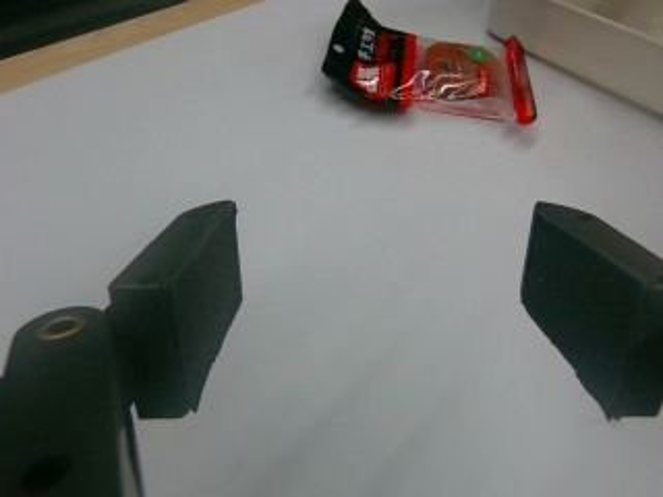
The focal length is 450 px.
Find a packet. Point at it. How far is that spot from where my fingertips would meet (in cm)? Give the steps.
Where the fingertips would meet: pixel (376, 229), depth ≈ 10.8 cm
Packet: pixel (402, 69), depth ≈ 32.9 cm
Forward = object depth − fingertip depth = 32.9 − 10.8 = 22.1 cm
Right of the fingertips ≈ 2.9 cm
Down from the fingertips ≈ -12.7 cm
Straight-line distance = √(forward² + right² + down²) = √(22.1² + 2.9² + (-12.7)²) = 25.7 cm
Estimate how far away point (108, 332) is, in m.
0.070
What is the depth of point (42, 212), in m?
0.240
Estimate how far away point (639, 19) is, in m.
0.417
